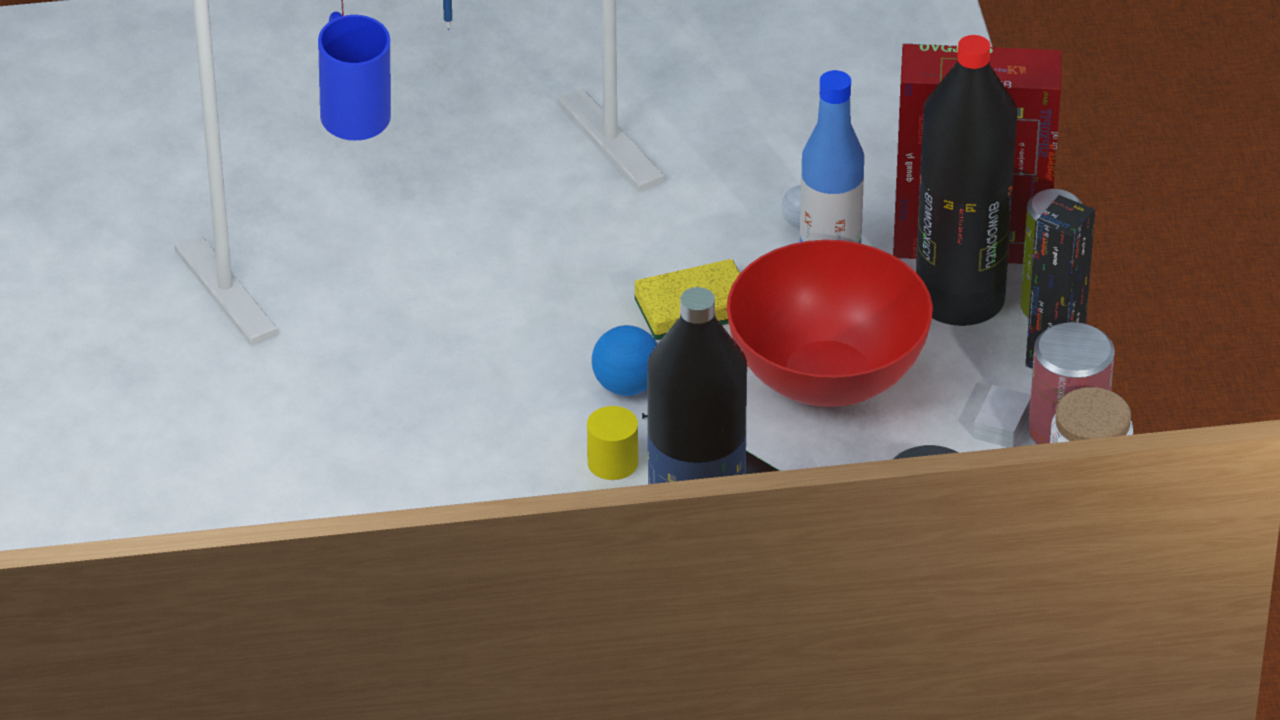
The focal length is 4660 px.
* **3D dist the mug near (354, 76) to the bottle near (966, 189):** 0.58 meters
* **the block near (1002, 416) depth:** 4.36 meters
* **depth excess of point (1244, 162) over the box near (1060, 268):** 1.71 meters
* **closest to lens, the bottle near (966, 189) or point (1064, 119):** The bottle near (966, 189)
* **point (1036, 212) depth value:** 4.40 meters
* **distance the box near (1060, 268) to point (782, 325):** 0.29 meters
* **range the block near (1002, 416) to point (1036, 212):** 0.20 meters
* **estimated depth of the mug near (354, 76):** 4.35 meters
